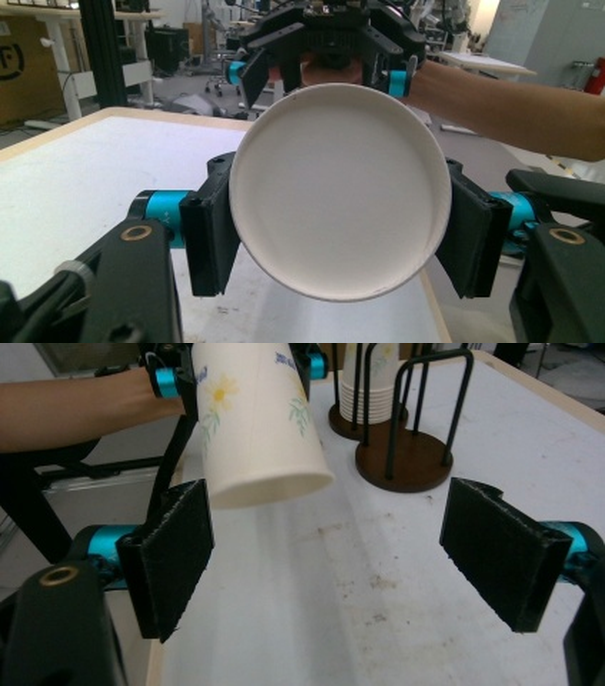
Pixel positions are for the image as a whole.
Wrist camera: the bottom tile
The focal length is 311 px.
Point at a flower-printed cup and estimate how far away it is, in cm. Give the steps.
Location: (258, 422)
Endpoints: (202, 428), (309, 409)
Apparent size = sqrt((309 - 202)^2 + (428 - 409)^2) = 109 px
Physical size ≈ 5.2 cm
Distance = focal length * physical size / apparent size = 311 * 5.2 / 109 = 14.8 cm
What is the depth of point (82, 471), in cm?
155.0
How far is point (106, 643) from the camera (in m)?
0.050
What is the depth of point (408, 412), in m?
0.431
